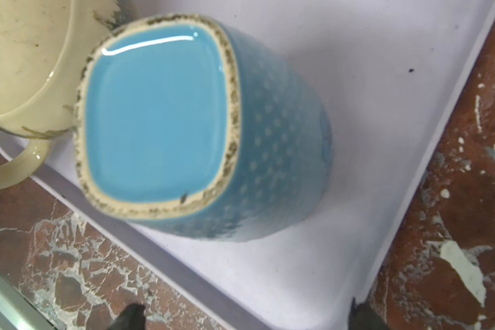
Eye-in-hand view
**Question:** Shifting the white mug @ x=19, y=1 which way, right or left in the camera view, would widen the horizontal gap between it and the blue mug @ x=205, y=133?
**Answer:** Left.

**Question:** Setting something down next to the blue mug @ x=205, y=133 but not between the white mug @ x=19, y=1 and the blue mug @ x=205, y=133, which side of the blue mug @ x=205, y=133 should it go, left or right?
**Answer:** Right.

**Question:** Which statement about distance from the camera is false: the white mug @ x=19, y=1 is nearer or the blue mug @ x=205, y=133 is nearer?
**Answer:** The white mug is nearer.

